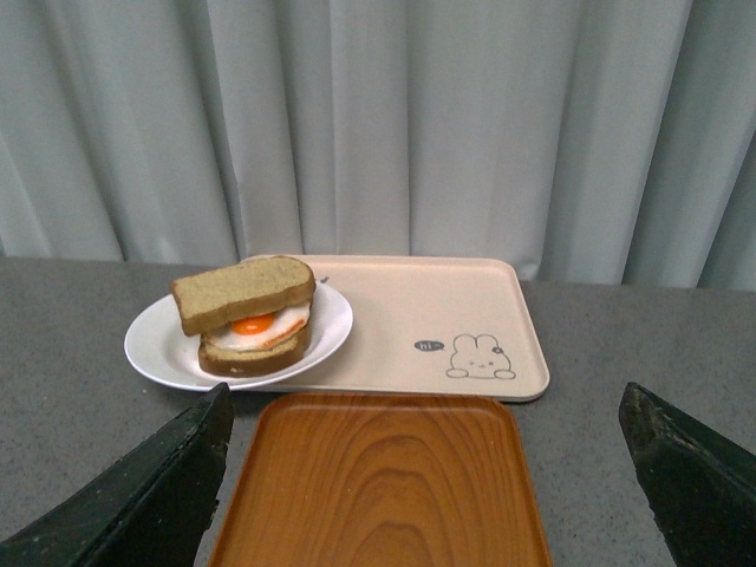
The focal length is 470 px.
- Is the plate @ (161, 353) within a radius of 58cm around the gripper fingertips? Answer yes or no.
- yes
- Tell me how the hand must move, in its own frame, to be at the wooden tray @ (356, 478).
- 2.6cm left, then 24.2cm down, then 16.7cm forward
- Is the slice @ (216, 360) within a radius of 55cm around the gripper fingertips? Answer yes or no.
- yes
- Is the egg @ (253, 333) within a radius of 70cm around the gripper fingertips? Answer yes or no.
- yes
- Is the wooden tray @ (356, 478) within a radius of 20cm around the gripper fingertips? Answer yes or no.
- no
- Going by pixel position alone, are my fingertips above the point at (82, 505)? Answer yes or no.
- yes
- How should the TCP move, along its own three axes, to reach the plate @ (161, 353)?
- 22.6cm left, then 22.1cm down, then 29.6cm forward
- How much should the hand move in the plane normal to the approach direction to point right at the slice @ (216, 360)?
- 16.2cm left, then 21.2cm down
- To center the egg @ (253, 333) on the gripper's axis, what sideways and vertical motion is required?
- 13.3cm left, then 20.2cm down
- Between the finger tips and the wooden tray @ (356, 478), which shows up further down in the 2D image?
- the wooden tray @ (356, 478)
